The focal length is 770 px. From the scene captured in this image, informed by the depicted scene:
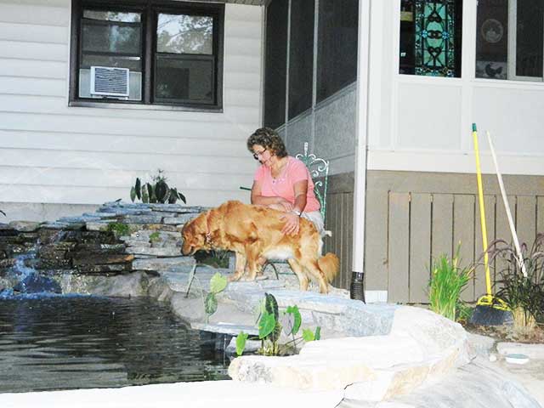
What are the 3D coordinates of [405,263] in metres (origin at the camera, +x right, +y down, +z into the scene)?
(1.00, 0.44, 5.82)

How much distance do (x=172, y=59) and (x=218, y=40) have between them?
64 centimetres

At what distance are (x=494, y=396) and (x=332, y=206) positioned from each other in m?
3.83

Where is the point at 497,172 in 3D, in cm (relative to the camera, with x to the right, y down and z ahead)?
(157, -22, 538)

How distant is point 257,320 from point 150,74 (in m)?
6.07

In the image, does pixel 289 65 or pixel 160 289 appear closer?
pixel 160 289

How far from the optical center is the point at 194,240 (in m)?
5.40

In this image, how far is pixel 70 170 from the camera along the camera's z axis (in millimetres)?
9305

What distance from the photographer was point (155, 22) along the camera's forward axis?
9.61 meters

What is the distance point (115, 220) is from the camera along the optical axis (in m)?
7.91

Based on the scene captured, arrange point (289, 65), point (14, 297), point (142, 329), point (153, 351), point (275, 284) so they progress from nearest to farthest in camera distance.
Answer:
point (153, 351)
point (142, 329)
point (275, 284)
point (14, 297)
point (289, 65)

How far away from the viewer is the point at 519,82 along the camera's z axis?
6141 mm

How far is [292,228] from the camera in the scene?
17.0ft

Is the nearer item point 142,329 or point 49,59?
point 142,329

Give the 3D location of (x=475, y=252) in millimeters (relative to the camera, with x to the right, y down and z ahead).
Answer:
(1569, 370, 5969)

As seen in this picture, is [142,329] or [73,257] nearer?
[142,329]

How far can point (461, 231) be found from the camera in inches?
233

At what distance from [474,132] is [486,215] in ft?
2.34

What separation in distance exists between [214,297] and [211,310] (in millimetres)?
85

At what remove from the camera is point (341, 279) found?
247 inches

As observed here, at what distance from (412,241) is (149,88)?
487cm

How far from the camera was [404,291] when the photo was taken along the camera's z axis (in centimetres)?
582

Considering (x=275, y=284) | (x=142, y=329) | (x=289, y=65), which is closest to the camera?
(x=142, y=329)
